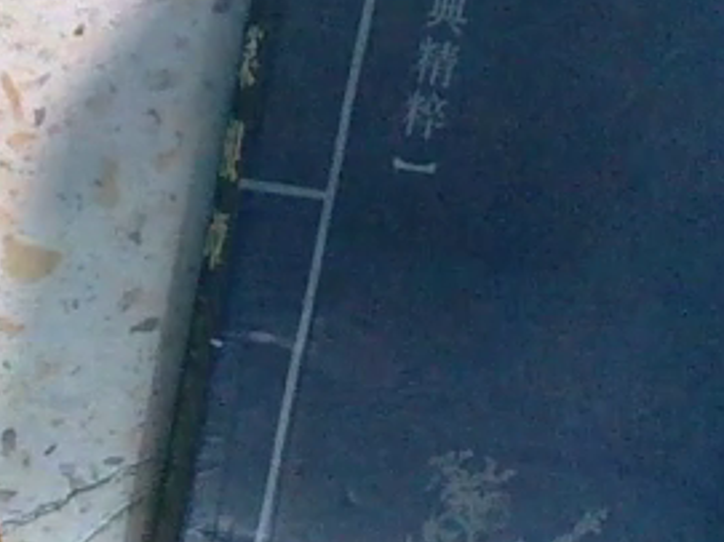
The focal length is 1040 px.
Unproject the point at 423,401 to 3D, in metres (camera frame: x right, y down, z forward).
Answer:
(0.006, 0.013, 0.110)

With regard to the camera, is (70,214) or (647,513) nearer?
(70,214)

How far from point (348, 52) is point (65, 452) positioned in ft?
0.158

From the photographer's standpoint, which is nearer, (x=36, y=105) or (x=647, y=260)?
(x=36, y=105)

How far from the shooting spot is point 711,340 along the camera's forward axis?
4.80 inches

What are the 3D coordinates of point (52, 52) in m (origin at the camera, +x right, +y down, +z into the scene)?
(-0.028, -0.020, 0.093)

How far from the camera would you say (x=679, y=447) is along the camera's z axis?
0.125 metres

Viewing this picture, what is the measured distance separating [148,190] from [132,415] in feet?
0.076

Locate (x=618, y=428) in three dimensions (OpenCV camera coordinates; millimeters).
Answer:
(29, 18, 121)

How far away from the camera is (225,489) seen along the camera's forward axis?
10.5 cm

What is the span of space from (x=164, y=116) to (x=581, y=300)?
0.159 feet

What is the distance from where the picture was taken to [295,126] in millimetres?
96

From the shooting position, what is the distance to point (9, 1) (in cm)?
9.0

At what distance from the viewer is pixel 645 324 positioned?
118 millimetres

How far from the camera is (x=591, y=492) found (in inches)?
4.81

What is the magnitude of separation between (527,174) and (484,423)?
0.027 meters

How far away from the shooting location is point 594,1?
103 mm

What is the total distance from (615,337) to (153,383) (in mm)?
50

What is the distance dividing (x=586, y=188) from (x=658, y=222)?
0.011 meters

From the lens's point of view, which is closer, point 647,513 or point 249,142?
point 249,142

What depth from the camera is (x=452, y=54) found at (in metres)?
0.100
